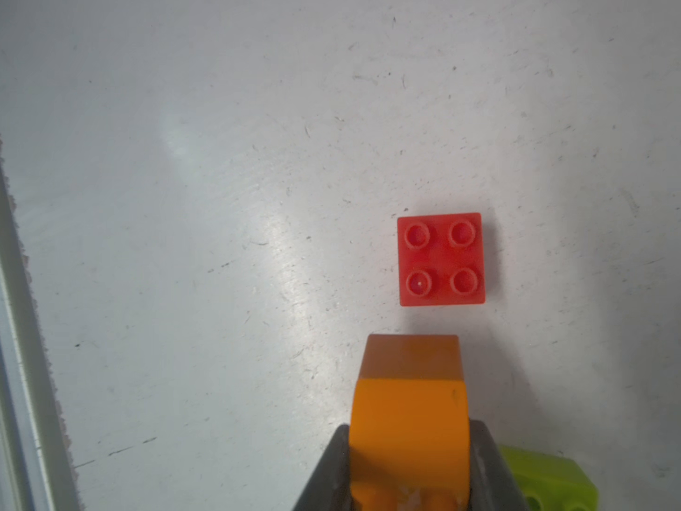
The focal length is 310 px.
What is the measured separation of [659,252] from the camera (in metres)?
0.104

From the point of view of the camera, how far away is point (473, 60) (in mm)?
129

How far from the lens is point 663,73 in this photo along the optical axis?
109 mm

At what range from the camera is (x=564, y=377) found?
4.32 inches

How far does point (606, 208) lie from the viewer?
0.362ft

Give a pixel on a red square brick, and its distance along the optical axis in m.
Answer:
(441, 259), 0.110 m

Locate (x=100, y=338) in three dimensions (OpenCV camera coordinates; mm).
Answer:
(-109, 36, 165)

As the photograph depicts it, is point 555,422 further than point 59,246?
No

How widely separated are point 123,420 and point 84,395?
23 mm

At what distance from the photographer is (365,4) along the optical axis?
0.472 ft

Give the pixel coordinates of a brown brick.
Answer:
[413, 357]

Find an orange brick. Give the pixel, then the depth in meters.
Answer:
(411, 427), 0.076 meters

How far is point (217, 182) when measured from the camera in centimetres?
15.6

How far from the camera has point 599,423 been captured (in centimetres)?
10.5

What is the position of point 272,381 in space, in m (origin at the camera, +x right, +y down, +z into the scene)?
(-0.028, 0.051, 0.141)

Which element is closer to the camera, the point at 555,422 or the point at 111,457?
the point at 555,422

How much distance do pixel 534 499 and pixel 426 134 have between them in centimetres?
13.2

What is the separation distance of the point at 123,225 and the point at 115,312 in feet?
0.127

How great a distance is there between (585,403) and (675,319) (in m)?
0.046
